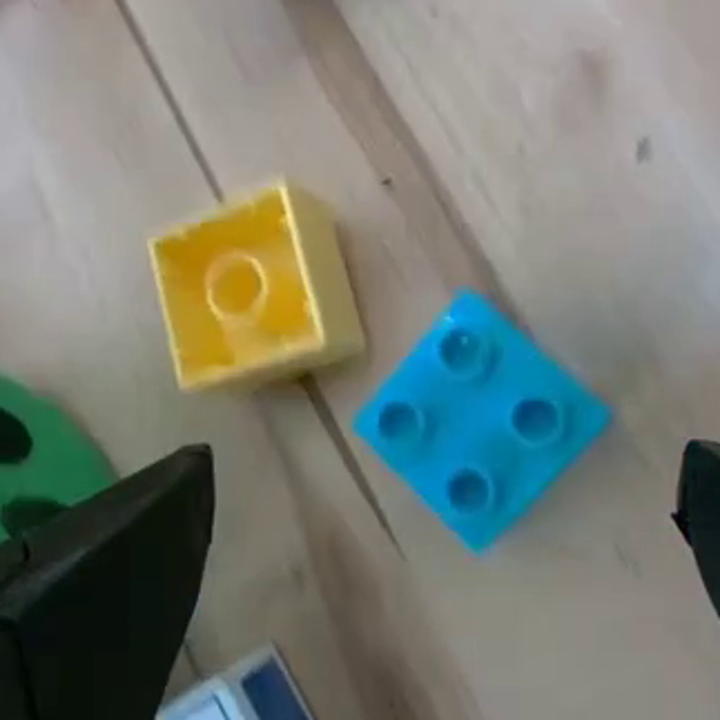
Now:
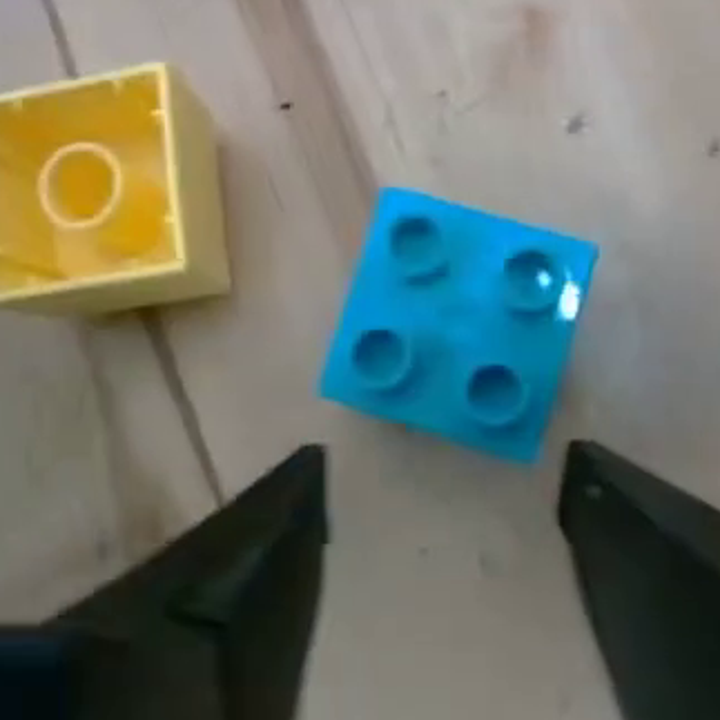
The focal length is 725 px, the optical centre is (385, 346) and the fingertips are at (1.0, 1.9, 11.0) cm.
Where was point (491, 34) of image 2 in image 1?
[552, 85]
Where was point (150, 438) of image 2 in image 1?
[322, 481]
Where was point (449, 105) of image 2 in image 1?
[526, 156]
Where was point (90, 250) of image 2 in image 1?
[251, 338]
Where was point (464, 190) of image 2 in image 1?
[552, 228]
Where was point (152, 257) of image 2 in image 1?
[299, 335]
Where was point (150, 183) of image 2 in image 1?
[288, 276]
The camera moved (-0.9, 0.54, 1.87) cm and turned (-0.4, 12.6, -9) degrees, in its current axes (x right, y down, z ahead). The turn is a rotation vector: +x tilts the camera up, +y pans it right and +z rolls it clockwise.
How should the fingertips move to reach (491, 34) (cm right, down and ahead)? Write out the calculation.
Match in image 1: (552, 85)
Lens distortion: small
With the camera's turn undone = (552, 85) rotated by (0.4, -12.6, 9) degrees = (428, 104)
Disparity in y = 104 − 34 = 70 px
Pixels from centre = 104 − 346 = -242 px
Depth = (focal length × move down − pixels from centre × move ahead) / disparity = (725 × 0.54 − (-242) × 1.87) / 70 = (391.5 − (-452.54)) / 70 = 844.04 / 70 = 12.1 cm
Right of the camera = (x − centre x) × depth / focal length = (491 − 385) × 12.1 / 725 = 1.8 cm
Down from the camera = (y − centre y) × depth / focal length = (34 − 346) × 12.1 / 725 = -5.2 cm
Offset = (right, down, depth) − fingertips = (1.8, -5.2, 12.1) − (1.0, 1.9, 11.0) = (0.8, -7.1, 1.1) cm
Between the fingers? no
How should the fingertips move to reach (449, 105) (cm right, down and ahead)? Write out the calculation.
Match in image 1: (526, 156)
Lens distortion: small
With the camera's turn undone = (526, 156) rotated by (0.4, -12.6, 9) degrees = (393, 166)
Disparity in y = 166 − 105 = 61 px
Pixels from centre = 166 − 346 = -180 px
Depth = (focal length × move down − pixels from centre × move ahead) / disparity = (725 × 0.54 − (-180) × 1.87) / 61 = (391.5 − (-336.6)) / 61 = 728.1 / 61 = 11.9 cm
Right of the camera = (x − centre x) × depth / focal length = (449 − 385) × 11.9 / 725 = 1.1 cm
Down from the camera = (y − centre y) × depth / focal length = (105 − 346) × 11.9 / 725 = -4.0 cm
Offset = (right, down, depth) − fingertips = (1.1, -4.0, 11.9) − (1.0, 1.9, 11.0) = (0.1, -5.9, 0.9) cm
Between the fingers? no
